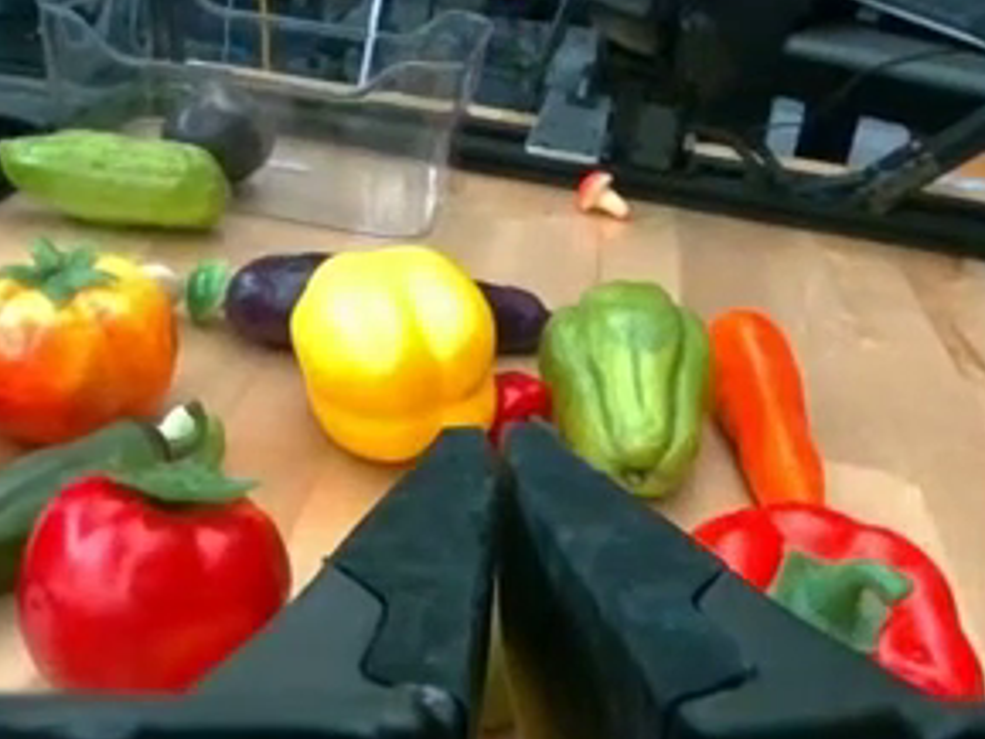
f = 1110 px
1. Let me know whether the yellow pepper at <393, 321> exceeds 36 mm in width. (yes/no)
Yes
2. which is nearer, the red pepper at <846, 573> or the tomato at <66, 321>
I'd say the red pepper.
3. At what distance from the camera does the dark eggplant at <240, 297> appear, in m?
About 0.495 m.
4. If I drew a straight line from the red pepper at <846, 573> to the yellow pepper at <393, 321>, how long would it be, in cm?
~18.8 cm
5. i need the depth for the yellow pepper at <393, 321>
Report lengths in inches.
About 16.0 in.
